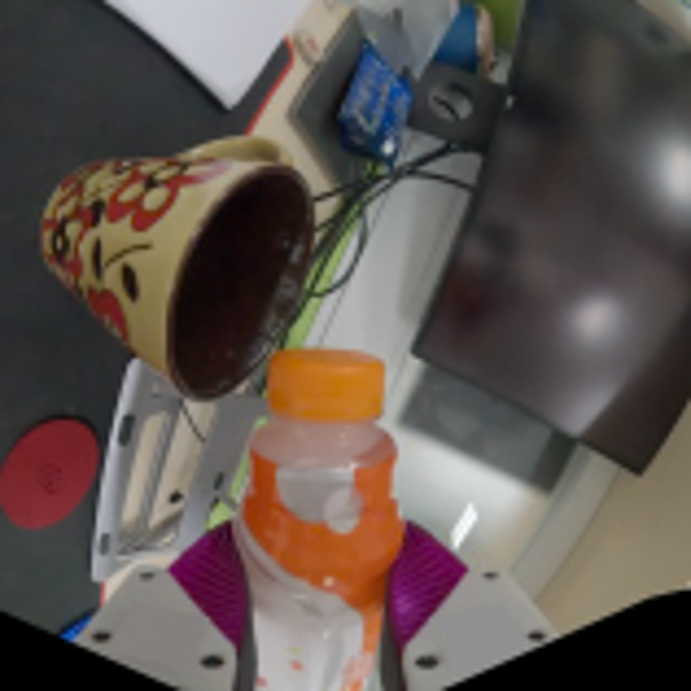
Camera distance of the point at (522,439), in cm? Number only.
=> 41.2
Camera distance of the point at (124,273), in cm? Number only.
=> 9.4
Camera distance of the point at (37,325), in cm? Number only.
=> 14.1
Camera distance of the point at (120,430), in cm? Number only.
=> 22.5
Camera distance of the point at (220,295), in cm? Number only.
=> 16.6
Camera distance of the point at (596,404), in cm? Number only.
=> 32.3
